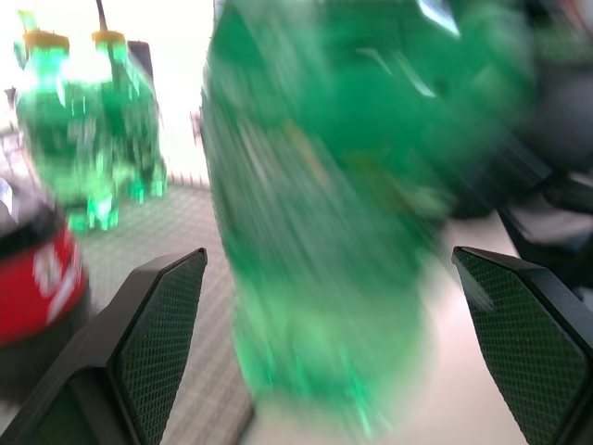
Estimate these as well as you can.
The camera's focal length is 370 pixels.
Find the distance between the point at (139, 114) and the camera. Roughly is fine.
~0.34 metres.

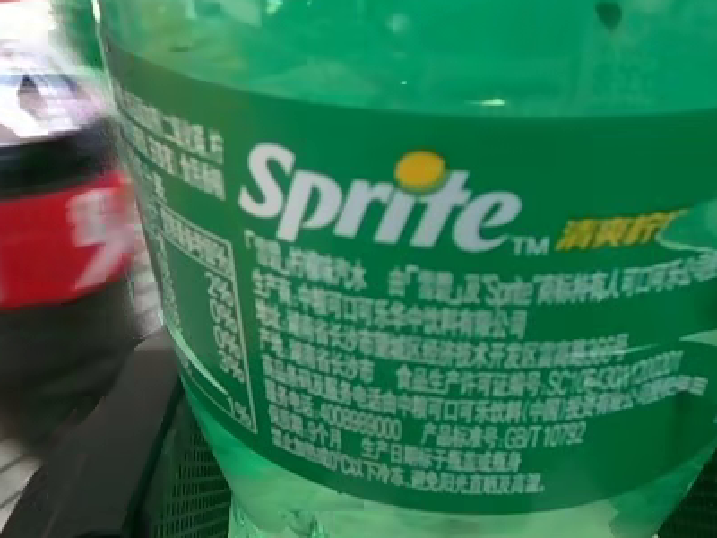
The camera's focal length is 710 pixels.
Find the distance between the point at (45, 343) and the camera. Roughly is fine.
~0.20 metres.

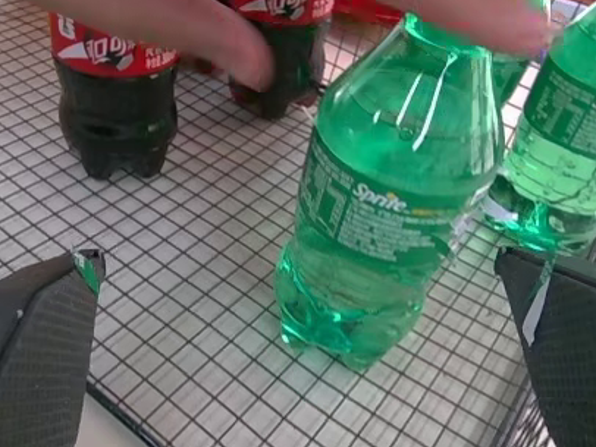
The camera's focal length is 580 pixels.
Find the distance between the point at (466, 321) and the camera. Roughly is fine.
~0.29 metres.

